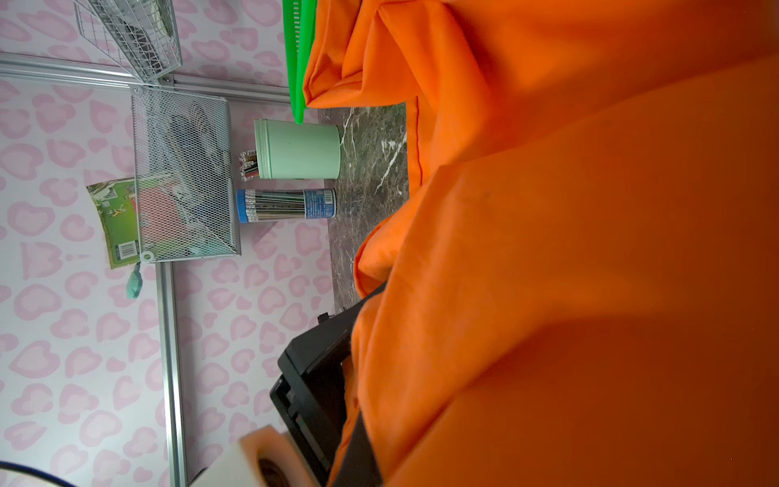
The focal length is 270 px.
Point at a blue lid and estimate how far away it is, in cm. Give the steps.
Pixel: (242, 191)
Opposite edges: (239, 189), (243, 222)
Apparent span = sqrt((243 - 239)^2 + (222 - 189)^2) = 33 px
Real span: about 6.6 cm
Depth = focal length * real span / apparent span = 270 * 6.6 / 33 = 54.0 cm
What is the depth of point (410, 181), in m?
0.26
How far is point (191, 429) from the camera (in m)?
0.69
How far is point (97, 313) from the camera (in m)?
0.62
